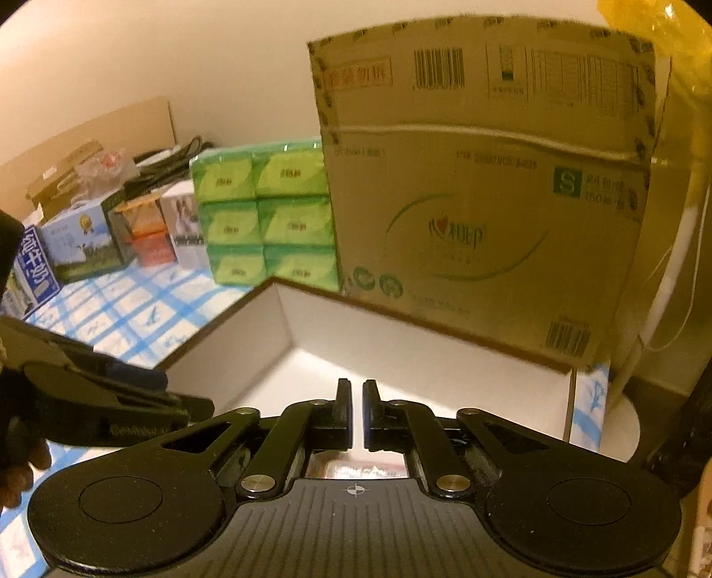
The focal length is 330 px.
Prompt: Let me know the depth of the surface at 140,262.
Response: 72.0 cm or so.

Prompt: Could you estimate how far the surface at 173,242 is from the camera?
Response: Roughly 64.6 cm from the viewpoint.

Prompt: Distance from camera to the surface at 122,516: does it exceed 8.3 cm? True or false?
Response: False.

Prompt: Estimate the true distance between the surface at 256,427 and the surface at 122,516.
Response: Looks like 4.7 cm.

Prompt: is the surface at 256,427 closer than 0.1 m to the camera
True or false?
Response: True.

